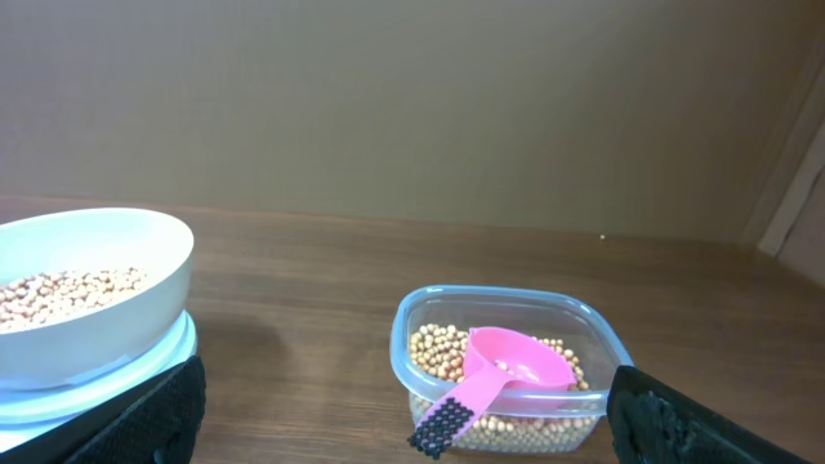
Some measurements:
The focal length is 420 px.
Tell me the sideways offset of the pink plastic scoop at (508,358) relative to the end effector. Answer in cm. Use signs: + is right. +7.5
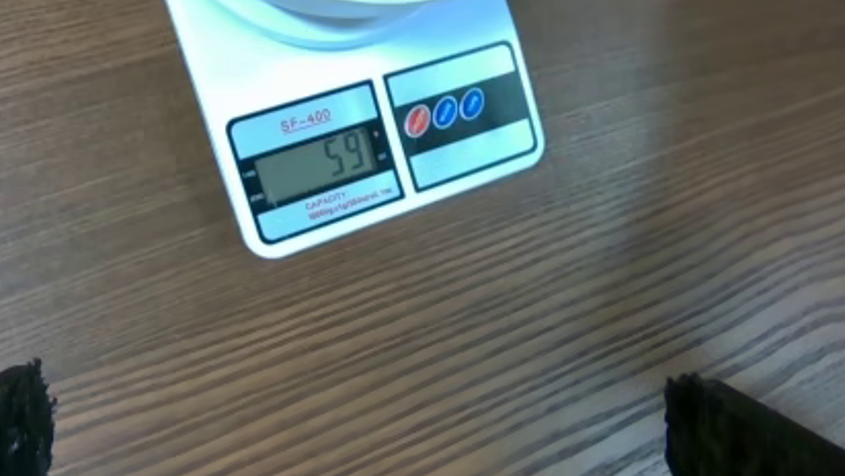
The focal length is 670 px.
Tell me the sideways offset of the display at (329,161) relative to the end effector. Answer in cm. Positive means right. -2.0
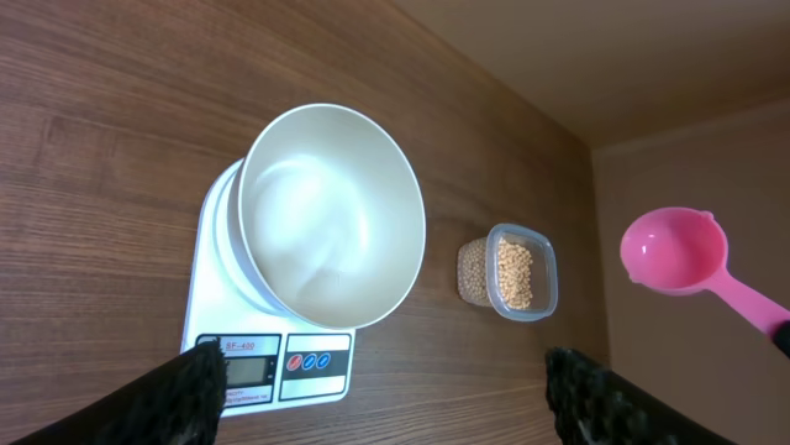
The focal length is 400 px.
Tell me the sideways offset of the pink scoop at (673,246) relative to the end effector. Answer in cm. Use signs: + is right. +24.7
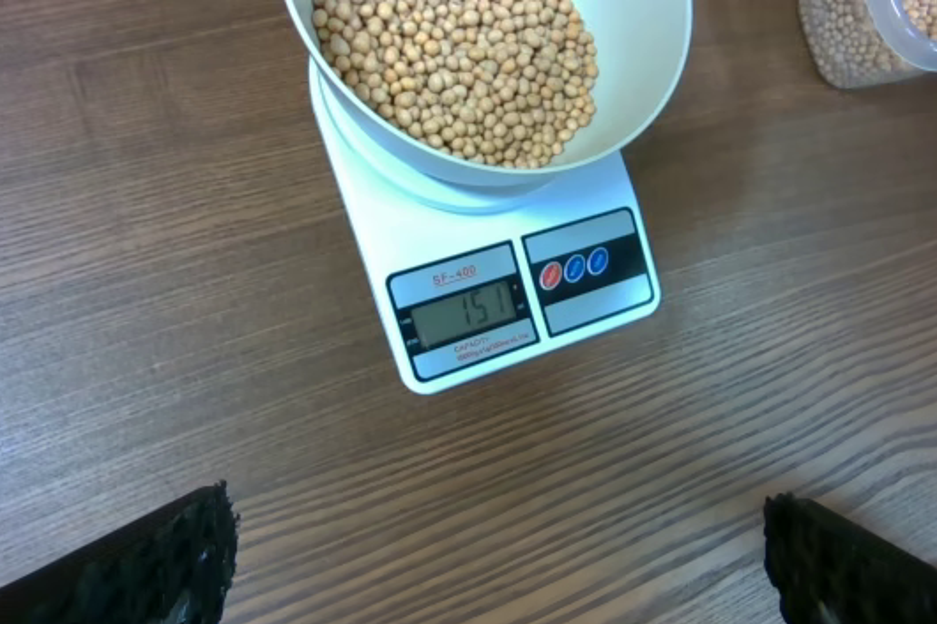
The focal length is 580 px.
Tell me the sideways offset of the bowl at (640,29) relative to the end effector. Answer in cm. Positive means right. +5.9
